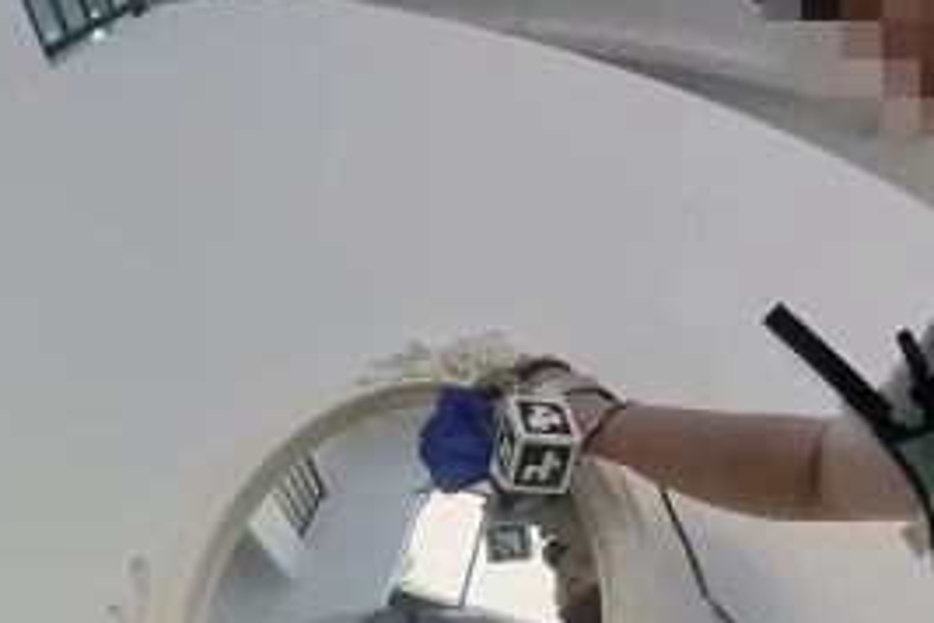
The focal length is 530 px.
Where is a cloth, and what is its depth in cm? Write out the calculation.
Pixel: (453, 442)
Edge pixels: (451, 492), (462, 388)
Apparent span = sqrt((462 - 451)^2 + (492 - 388)^2) = 105 px
Physical span: about 13.1 cm
Distance from the camera = focal length * physical span / apparent span = 530 * 13.1 / 105 = 66.1 cm
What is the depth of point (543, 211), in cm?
98.6
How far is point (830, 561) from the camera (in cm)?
52.7
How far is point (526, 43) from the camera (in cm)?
162.2
